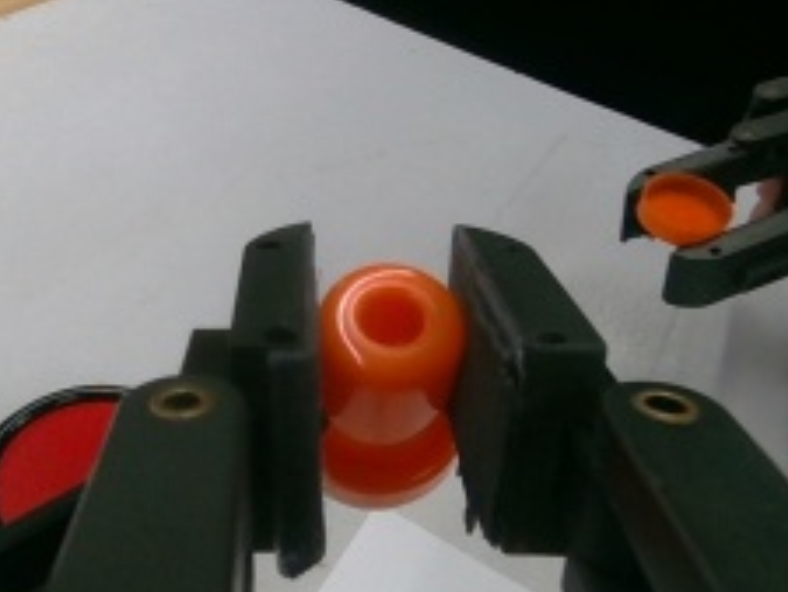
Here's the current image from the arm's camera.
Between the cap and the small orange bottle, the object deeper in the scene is the cap.
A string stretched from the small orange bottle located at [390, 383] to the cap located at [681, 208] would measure 18.1 cm.
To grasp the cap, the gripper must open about 2.7 cm.
